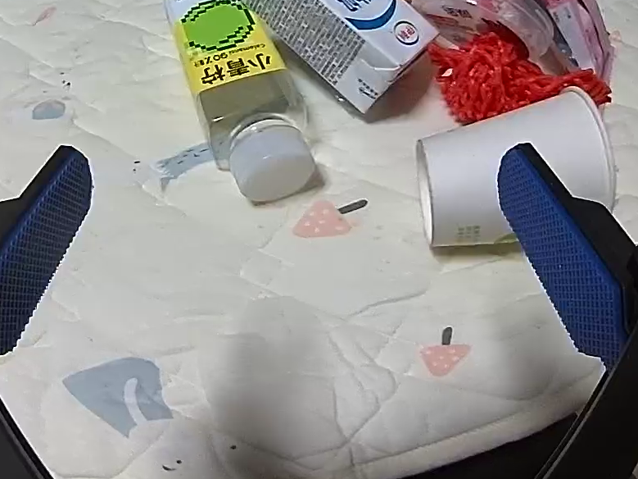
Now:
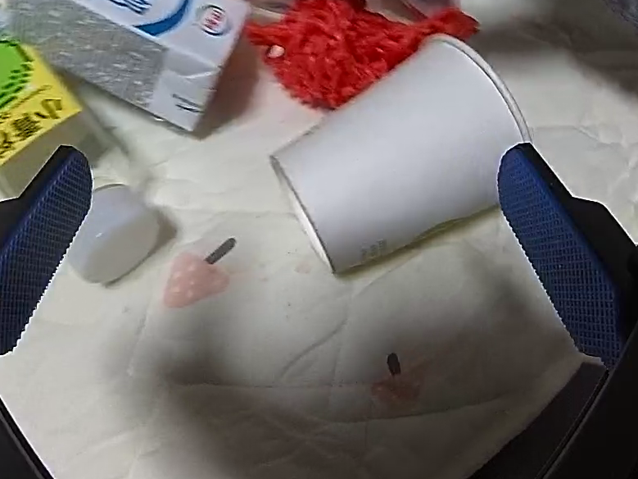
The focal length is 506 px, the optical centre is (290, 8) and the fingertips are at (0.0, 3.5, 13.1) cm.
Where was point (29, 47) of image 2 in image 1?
[255, 13]
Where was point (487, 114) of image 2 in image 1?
[588, 160]
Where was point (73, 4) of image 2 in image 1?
out of view
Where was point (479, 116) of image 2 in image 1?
[582, 152]
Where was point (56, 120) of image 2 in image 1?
[263, 69]
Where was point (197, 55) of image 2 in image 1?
[387, 53]
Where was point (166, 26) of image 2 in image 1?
[369, 26]
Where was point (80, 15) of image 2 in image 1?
[305, 0]
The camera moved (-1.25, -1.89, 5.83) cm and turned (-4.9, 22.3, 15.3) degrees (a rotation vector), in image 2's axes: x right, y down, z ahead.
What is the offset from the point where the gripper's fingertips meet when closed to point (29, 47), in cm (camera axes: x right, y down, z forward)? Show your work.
In image 1: (255, 13)
Lens distortion: too large to triangulate
Estimated depth ≈ 22.0 cm
Right of the camera ≈ -12.5 cm
Down from the camera ≈ 1.9 cm
From the fingertips = (right, down, depth) - fingertips = (-12.5, 1.9, 22.0) - (0.0, 3.5, 13.1) = (-12.5, -1.6, 8.9) cm
Is that point where the fingertips would close? no
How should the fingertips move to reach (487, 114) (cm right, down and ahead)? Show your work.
In image 1: (588, 160)
Lens distortion: too large to triangulate
Estimated depth ≈ 16.8 cm
Right of the camera ≈ 7.0 cm
Down from the camera ≈ 3.8 cm
From the fingertips = (right, down, depth) - fingertips = (7.0, 3.8, 16.8) - (0.0, 3.5, 13.1) = (7.0, 0.3, 3.7) cm
Is that point where the fingertips would close? no
